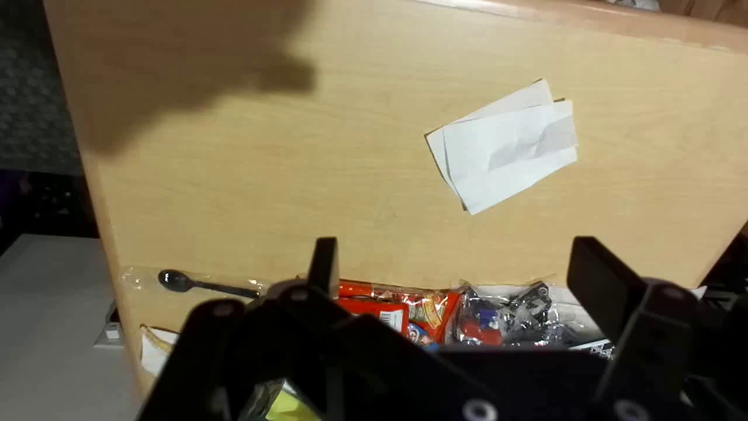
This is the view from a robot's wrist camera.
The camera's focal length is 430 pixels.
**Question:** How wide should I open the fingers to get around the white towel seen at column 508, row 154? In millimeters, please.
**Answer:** Roughly 169 mm.

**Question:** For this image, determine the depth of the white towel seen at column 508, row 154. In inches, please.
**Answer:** 20.9 in from the camera.

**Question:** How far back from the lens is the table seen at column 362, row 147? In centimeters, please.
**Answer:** Close to 51.1 cm.

